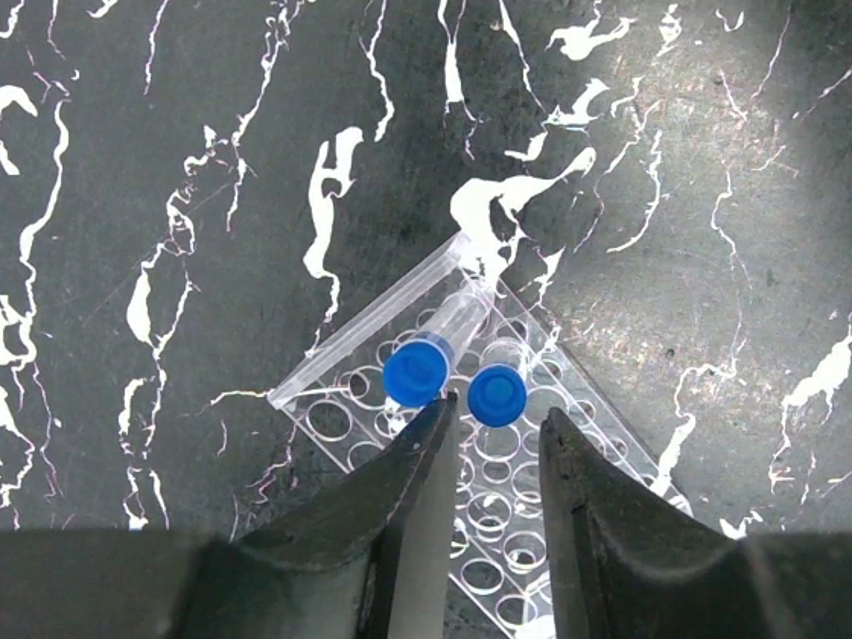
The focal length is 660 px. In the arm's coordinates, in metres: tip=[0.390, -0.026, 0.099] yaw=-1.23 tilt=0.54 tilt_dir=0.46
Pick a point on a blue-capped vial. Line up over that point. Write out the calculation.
Blue-capped vial: pixel (496, 388)
Spot straight below the gripper: (494, 416)
Offset right in the picture ≈ 0.000 m
Offset up in the picture ≈ 0.009 m
Picture right, in the arm's axes = (cos(yaw), sin(yaw)) = (cos(-1.23), sin(-1.23)) = (0.334, -0.942)
Picture up, in the arm's axes = (-sin(yaw), cos(yaw)) = (0.942, 0.334)
Move = offset right × picture right + offset up × picture up = 0.000 × (0.334, -0.942) + 0.009 × (0.942, 0.334) = (0.008, 0.003) m
Goal = tip + move = (0.390, -0.026) + (0.008, 0.003) = (0.398, -0.023) m
Distance to move = √(0.008² + 0.003²) = 0.009 m
Lined up already (within 0.02 m)? 0.009 < 0.02, so yes
